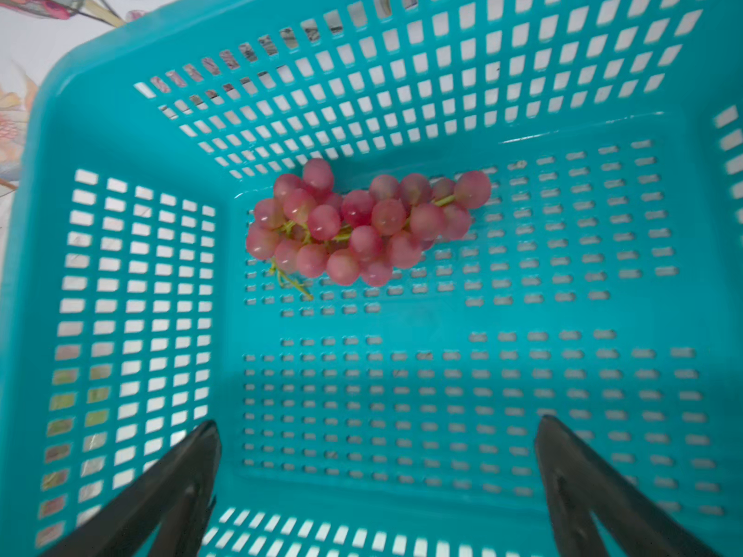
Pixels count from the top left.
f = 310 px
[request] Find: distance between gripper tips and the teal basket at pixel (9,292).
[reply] My estimate: 17.4 centimeters.
